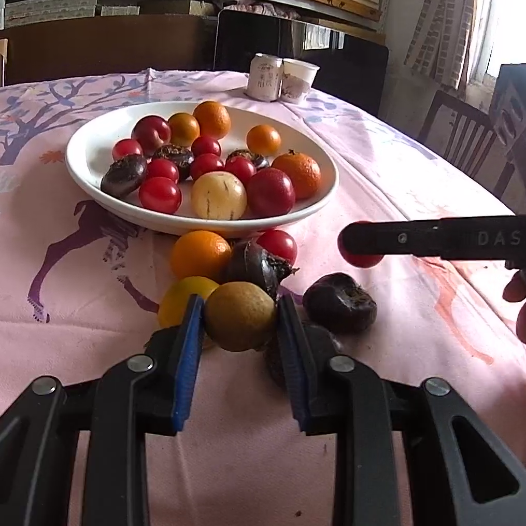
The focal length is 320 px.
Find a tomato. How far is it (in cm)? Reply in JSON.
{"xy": [279, 245], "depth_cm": 20.5}
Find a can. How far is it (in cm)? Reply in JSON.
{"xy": [265, 76], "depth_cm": 56.4}
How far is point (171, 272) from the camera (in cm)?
20.3
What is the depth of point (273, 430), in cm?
12.5
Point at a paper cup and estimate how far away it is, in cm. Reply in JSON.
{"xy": [299, 81], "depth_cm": 57.6}
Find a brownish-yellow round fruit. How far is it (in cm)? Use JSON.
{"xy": [240, 315], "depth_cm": 10.9}
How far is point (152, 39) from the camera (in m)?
1.084
